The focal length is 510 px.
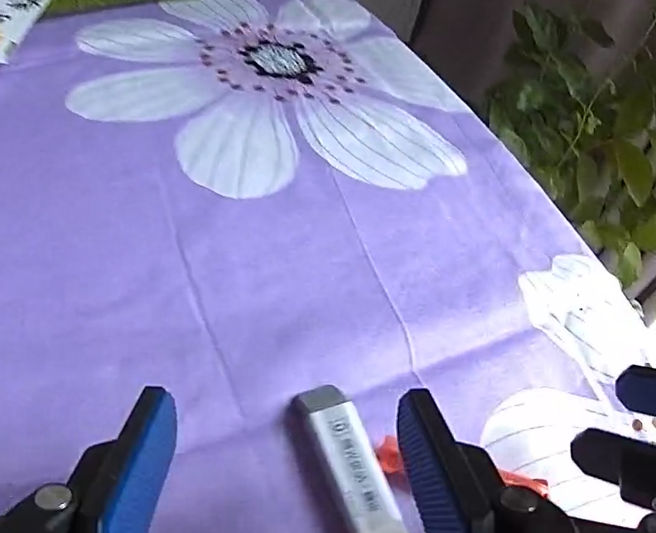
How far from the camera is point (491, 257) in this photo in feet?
0.774

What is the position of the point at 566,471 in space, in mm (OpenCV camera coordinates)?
(97, 81, 175)

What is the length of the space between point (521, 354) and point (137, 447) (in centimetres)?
16.5

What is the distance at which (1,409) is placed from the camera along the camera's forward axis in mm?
144

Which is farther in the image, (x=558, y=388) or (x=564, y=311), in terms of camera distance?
(x=564, y=311)

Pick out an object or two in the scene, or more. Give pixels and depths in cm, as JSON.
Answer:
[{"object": "white eraser-like stick", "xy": [351, 469], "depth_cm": 15.3}, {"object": "purple flowered tablecloth", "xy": [207, 244], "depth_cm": 20.7}]

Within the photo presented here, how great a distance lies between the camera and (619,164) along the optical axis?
52.3cm

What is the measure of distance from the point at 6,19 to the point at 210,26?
141 mm

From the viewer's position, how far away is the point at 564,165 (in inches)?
21.23

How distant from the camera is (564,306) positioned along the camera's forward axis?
0.744 ft

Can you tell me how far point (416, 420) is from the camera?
0.106 meters

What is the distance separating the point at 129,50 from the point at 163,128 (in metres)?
0.086

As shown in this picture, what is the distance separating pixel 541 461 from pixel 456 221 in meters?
0.122

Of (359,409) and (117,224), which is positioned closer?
(359,409)

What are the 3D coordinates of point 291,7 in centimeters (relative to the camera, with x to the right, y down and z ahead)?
(-2.6, -20.1, 35.8)

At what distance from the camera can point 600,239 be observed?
559mm

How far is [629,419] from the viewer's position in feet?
0.636

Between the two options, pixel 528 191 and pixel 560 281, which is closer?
pixel 560 281
